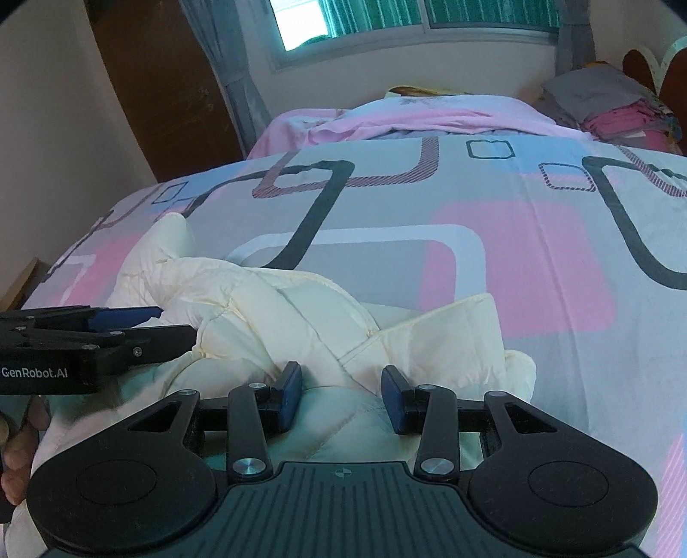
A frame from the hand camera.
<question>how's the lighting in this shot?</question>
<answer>Dim indoors, with a bright window behind</answer>
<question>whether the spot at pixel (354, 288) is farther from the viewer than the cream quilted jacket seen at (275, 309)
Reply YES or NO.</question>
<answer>YES</answer>
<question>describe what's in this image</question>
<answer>Gripper jaws are holding a cream quilted item over a bed with a patterned sheet, with more fabric piled at the back near a curtained window.</answer>
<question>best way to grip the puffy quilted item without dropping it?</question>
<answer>Pinch a thick fold of the fabric firmly and lift slowly so it doesn't slip out.</answer>
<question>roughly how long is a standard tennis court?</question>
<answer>A standard tennis court is about 23.8 m long.</answer>
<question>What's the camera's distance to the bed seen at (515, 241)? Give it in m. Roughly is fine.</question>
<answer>0.24</answer>
